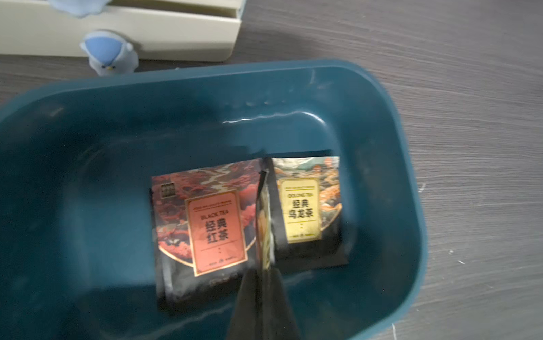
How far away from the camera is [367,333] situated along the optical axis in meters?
0.15

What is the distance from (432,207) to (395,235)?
0.11m

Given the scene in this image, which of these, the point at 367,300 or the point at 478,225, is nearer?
the point at 367,300

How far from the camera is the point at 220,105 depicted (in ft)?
0.54

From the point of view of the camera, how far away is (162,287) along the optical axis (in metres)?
0.15

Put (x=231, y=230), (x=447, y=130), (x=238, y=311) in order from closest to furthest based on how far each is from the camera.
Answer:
(x=238, y=311)
(x=231, y=230)
(x=447, y=130)

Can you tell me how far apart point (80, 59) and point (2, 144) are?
89 mm

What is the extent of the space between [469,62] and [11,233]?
464 mm

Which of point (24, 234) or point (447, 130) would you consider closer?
point (24, 234)

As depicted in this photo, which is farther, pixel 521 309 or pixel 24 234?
pixel 521 309

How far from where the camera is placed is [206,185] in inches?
6.39

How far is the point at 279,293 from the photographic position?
7.1cm

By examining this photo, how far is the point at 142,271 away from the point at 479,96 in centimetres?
41.8

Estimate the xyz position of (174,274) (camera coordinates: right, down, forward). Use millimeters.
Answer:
(-66, 65, 153)

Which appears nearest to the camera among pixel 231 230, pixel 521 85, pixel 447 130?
pixel 231 230

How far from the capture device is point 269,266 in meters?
0.09

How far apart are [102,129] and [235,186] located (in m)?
0.10

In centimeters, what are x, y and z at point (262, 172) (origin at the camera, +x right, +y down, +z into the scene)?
(-0.7, 0.1, 17.0)

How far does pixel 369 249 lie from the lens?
204 millimetres

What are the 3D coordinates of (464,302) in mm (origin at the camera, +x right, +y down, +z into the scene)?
(205, 132, 268)

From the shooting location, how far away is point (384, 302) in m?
0.16

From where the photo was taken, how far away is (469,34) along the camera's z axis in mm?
314

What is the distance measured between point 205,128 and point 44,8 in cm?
10.9
